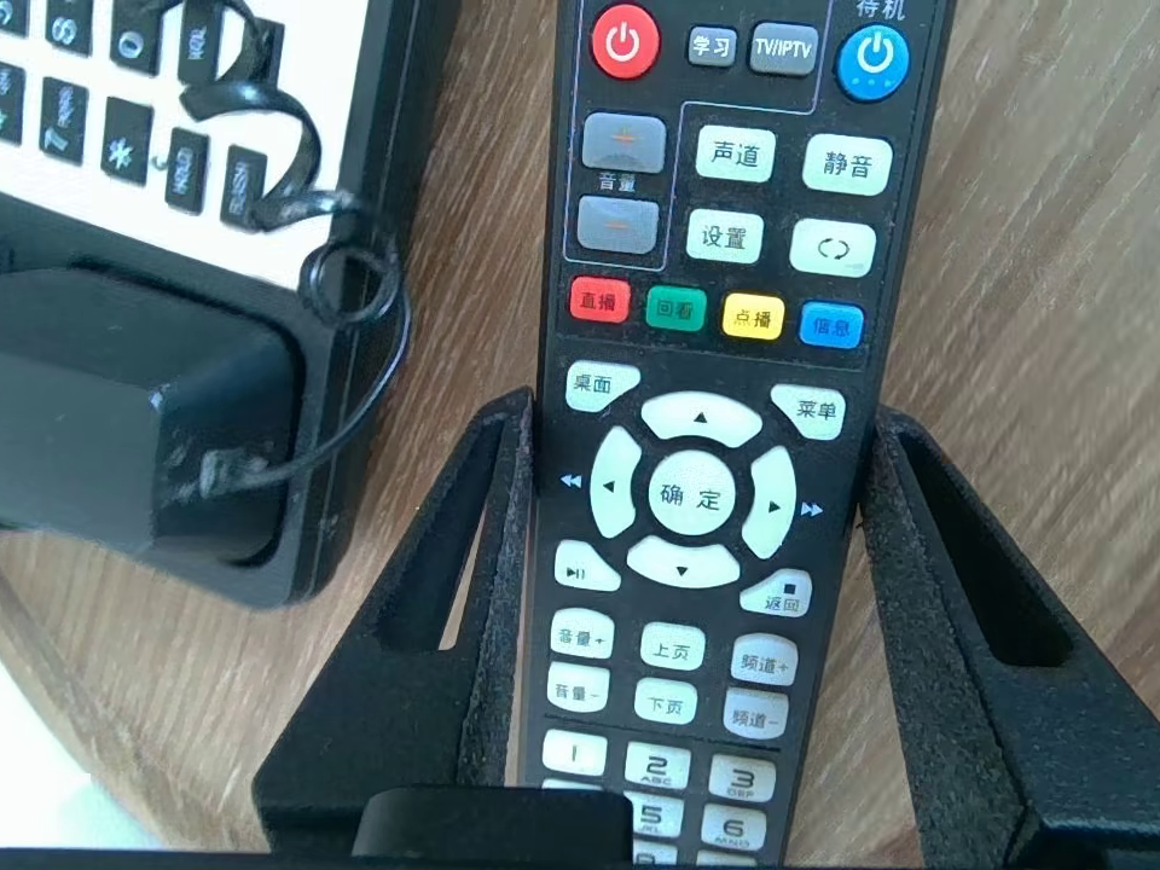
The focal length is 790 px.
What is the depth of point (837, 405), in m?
0.116
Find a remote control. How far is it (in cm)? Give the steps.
Pixel: (705, 302)
Edge pixels: (541, 416), (868, 435)
Apparent span = sqrt((868 - 541)^2 + (435 - 416)^2) = 328 px
Actual span: about 4.9 cm
Depth = focal length * actual span / apparent span = 790 * 4.9 / 328 = 11.8 cm
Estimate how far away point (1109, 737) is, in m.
0.072
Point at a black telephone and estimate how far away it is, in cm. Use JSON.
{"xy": [100, 146], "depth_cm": 15.5}
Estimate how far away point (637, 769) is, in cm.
13.4
